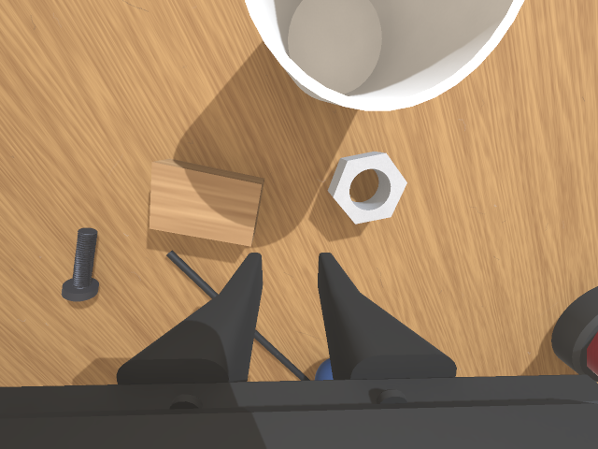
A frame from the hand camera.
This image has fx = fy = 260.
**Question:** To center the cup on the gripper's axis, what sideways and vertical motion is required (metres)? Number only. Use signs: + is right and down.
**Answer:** +0.051, -0.097

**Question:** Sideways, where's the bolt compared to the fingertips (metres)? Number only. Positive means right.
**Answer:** -0.134

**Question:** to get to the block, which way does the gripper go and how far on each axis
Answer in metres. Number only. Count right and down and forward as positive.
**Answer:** -0.048, -0.016, +0.051

